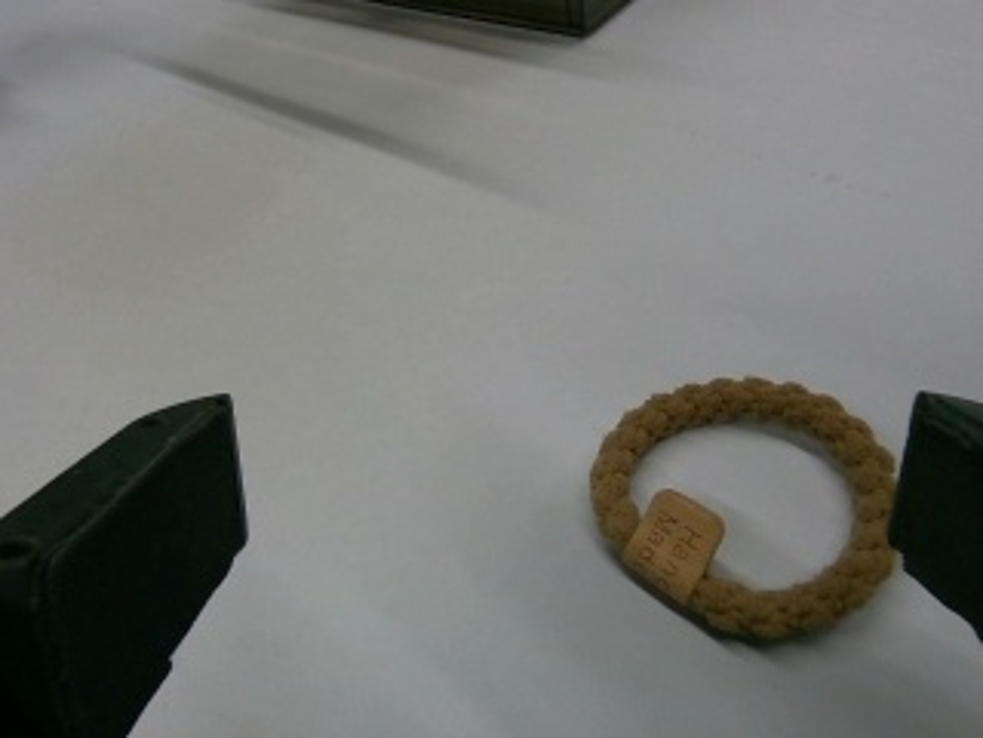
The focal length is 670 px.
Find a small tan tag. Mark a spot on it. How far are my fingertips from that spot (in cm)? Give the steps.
Where the fingertips would meet: at (555, 407), depth ≈ 11.2 cm
Small tan tag: at (677, 536), depth ≈ 12.3 cm
Forward = object depth - fingertip depth = 12.3 - 11.2 = 1.1 cm
Right of the fingertips ≈ 2.3 cm
Down from the fingertips ≈ 2.4 cm
Straight-line distance = √(forward² + right² + down²) = √(1.1² + 2.3² + 2.4²) = 3.5 cm
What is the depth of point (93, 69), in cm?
37.5
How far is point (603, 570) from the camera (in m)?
0.13
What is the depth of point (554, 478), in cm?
14.9
